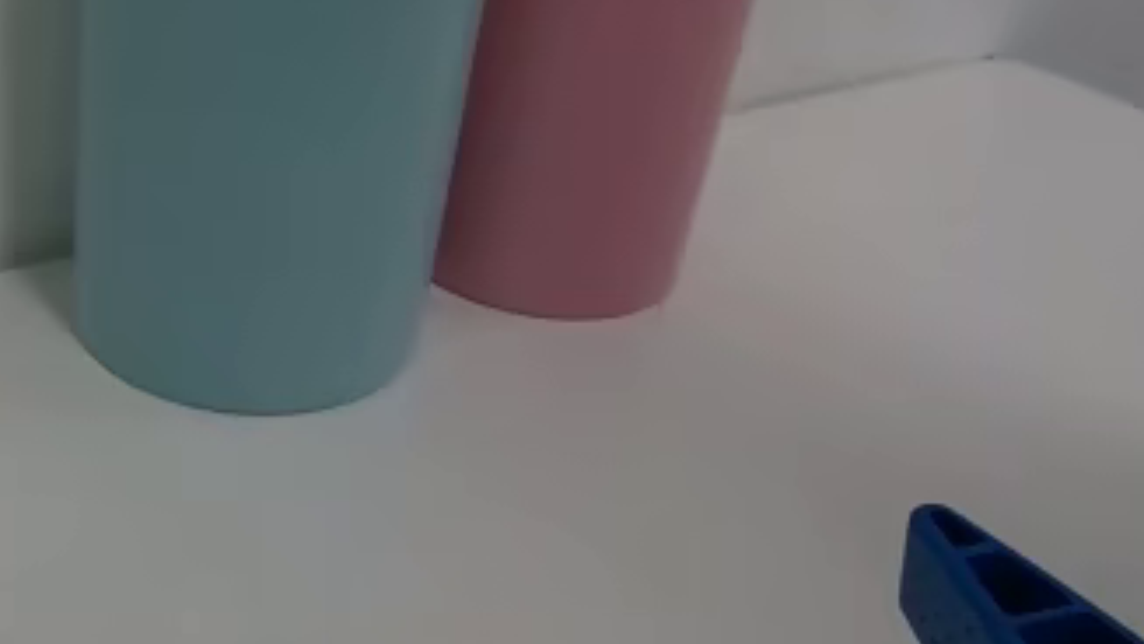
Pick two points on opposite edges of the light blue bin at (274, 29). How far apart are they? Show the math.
Real size ≈ 14.5 cm
Opposite edges: (80, 59), (456, 121)
Size in the image = √((456 - 80)² + (121 - 59)²) = 381 px
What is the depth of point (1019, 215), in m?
0.823
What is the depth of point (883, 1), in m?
0.945
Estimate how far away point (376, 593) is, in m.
0.463
